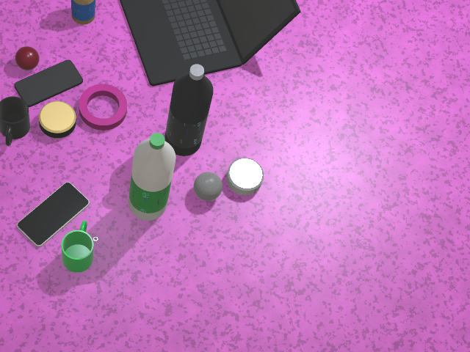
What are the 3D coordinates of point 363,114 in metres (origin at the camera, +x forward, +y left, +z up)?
(2.412, -0.318, 0.154)

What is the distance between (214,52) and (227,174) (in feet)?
1.128

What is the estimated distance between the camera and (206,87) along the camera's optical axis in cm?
207.4

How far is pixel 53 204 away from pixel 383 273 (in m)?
0.766

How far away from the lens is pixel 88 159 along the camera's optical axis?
7.386 feet

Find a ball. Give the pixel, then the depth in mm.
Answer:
[27,58], 2285 mm

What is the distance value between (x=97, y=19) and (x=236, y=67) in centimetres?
36.7

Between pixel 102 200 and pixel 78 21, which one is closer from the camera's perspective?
pixel 102 200

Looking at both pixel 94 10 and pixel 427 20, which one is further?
pixel 427 20

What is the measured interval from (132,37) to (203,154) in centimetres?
36.3

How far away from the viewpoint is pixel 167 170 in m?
2.003

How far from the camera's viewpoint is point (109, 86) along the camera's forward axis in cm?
231.5

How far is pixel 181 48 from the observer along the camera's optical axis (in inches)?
94.65

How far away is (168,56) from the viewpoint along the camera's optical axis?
2.390 m

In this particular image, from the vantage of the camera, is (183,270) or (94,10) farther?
(94,10)

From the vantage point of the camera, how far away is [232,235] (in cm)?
221.9

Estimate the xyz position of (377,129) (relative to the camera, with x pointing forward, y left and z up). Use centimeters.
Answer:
(239.9, -35.2, 11.5)

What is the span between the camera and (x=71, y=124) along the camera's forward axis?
2.246 m
